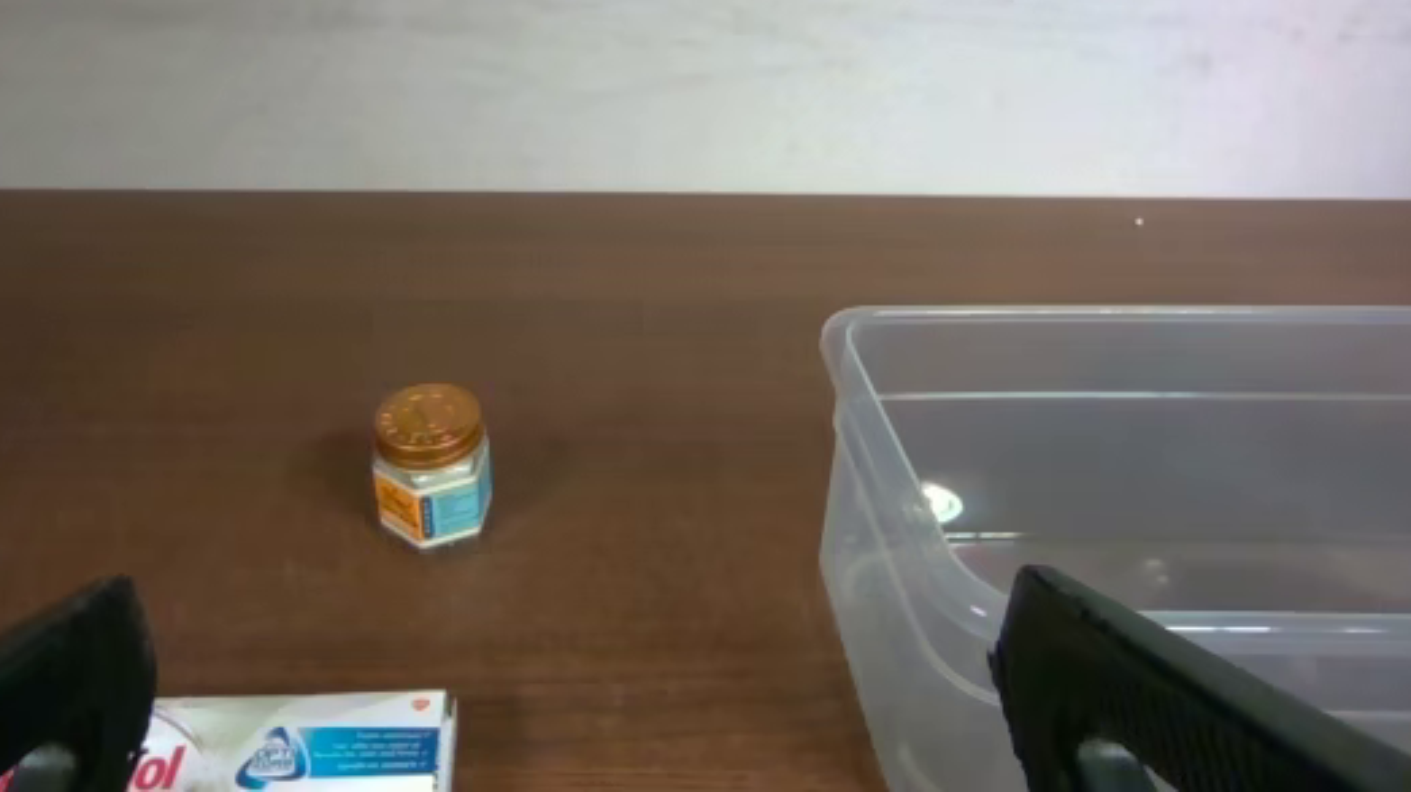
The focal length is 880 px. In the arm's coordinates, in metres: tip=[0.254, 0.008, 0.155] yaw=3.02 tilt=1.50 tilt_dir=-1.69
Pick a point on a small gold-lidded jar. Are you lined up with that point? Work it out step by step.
Small gold-lidded jar: pixel (433, 444)
Going straight down, the gripper lands: below the picture
Offset right in the picture ≈ -0.053 m
Offset up in the picture ≈ 0.186 m
Picture right, in the arm's axes = (cos(yaw), sin(yaw)) = (cos(3.02), sin(3.02)) = (-0.993, 0.121)
Picture up, in the arm's axes = (-sin(yaw), cos(yaw)) = (-0.121, -0.993)
Move = offset right × picture right + offset up × picture up = -0.053 × (-0.993, 0.121) + 0.186 × (-0.121, -0.993) = (0.030, -0.191) m
New position = tip + move = (0.254, 0.008) + (0.030, -0.191) = (0.284, -0.183) m
Length of the move = √(0.030² + (-0.191)²) = 0.193 m
Lined up (within 0.02 m)? 0.193 ≥ 0.02, so no
